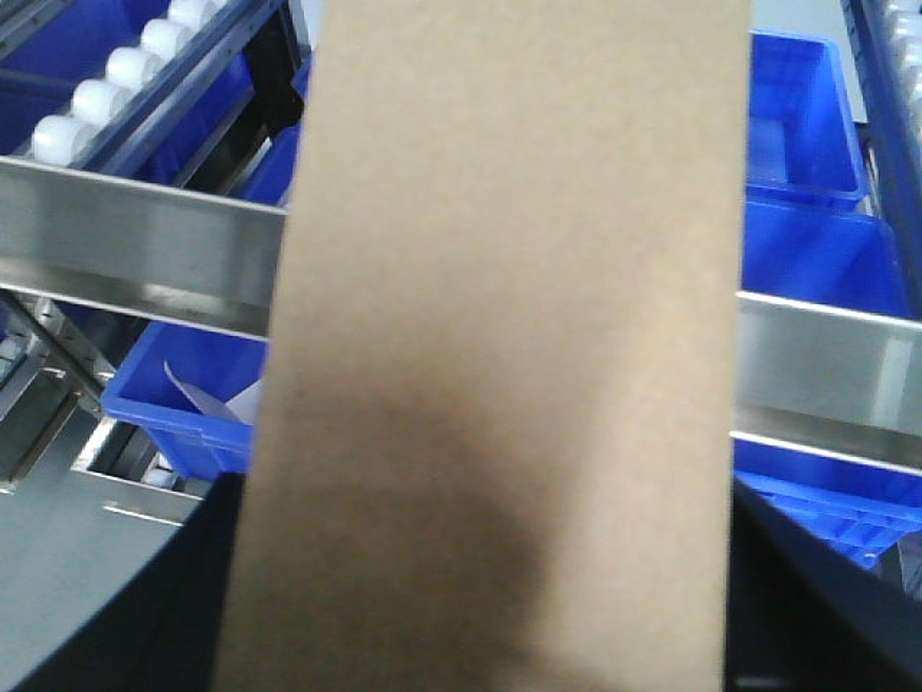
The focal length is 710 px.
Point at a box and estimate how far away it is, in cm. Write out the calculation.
Pixel: (497, 332)
Edge pixels: (270, 337), (735, 356)
Apparent span = √((735 - 270)² + (356 - 337)²) = 465 px
True span ≈ 5.4 cm
Depth = focal length × true span / apparent span = 710 × 5.4 / 465 = 8.2 cm
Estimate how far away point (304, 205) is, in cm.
8.7
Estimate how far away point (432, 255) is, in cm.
8.4
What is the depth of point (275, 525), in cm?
8.1
